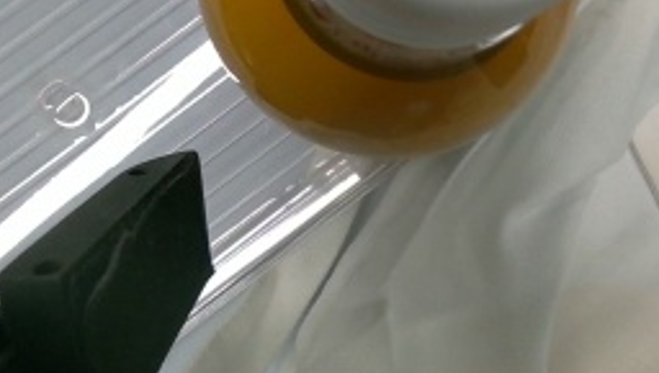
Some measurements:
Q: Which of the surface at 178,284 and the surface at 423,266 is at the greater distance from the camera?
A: the surface at 423,266
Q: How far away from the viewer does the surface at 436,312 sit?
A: 17.5cm
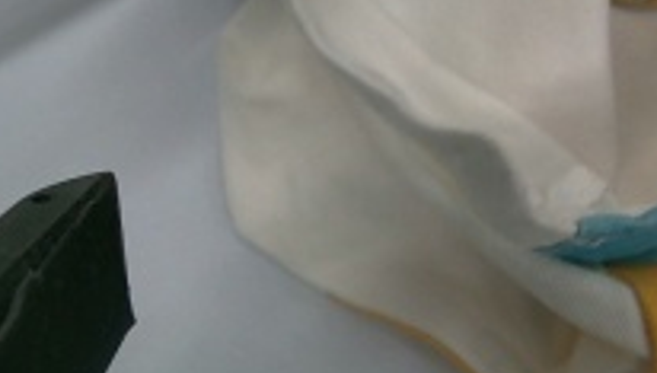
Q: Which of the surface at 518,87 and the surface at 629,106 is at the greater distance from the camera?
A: the surface at 629,106
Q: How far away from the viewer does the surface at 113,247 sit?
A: 9.2cm
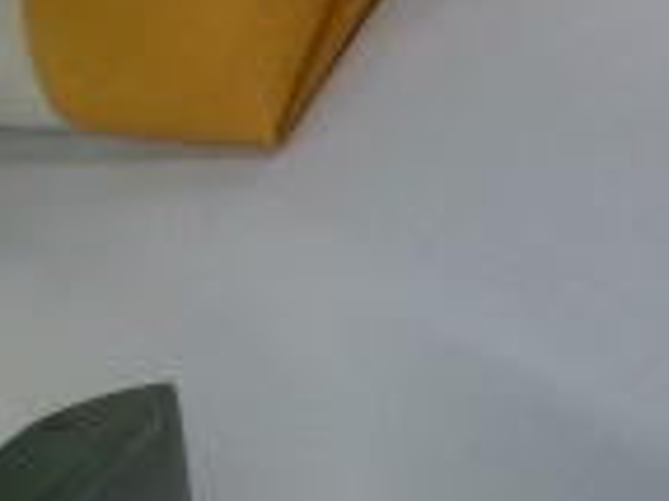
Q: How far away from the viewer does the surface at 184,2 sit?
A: 16.8cm
